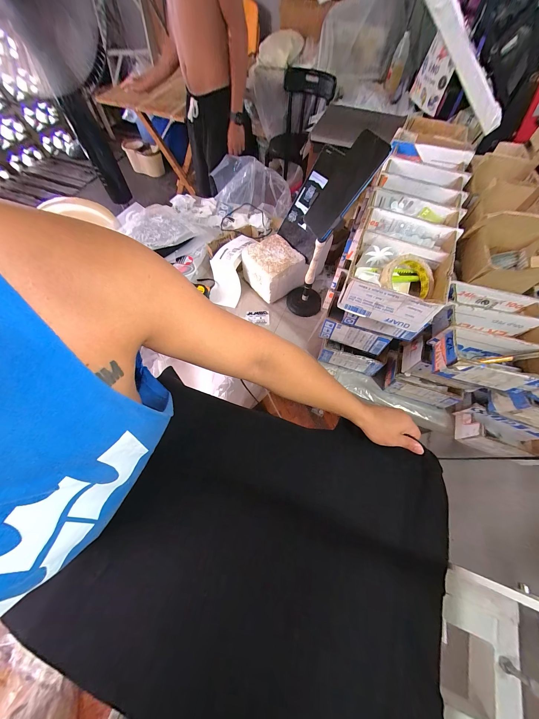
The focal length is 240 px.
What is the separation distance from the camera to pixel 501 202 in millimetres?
511

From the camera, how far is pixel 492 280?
0.445 meters

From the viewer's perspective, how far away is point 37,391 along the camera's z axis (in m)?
0.165

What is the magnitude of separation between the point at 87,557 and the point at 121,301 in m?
0.425

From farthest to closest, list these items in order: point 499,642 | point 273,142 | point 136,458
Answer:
point 273,142
point 499,642
point 136,458

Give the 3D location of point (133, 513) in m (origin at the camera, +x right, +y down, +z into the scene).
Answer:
(-0.229, 0.260, 0.399)

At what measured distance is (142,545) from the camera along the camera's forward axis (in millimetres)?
391

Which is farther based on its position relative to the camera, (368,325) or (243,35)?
(243,35)

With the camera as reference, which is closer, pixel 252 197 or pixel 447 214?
pixel 447 214

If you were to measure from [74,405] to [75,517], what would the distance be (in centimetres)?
14.8

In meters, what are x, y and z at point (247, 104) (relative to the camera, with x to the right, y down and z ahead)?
(-0.187, -2.161, 2.006)

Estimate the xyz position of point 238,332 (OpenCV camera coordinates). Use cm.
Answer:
(-4.1, -3.6, 31.1)

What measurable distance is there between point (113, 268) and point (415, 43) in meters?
2.623

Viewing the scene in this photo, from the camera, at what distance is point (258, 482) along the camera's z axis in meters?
0.442

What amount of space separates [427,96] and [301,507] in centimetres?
242.9

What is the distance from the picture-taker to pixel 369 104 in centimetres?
158.2

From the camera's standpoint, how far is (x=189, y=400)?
1.543 feet

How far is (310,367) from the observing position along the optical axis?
374 mm

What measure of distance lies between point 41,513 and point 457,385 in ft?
2.328

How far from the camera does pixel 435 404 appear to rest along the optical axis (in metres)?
0.588

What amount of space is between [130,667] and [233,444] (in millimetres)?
308

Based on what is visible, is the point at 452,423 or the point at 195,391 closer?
the point at 195,391

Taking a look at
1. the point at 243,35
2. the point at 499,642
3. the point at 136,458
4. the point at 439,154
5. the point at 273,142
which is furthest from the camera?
the point at 273,142
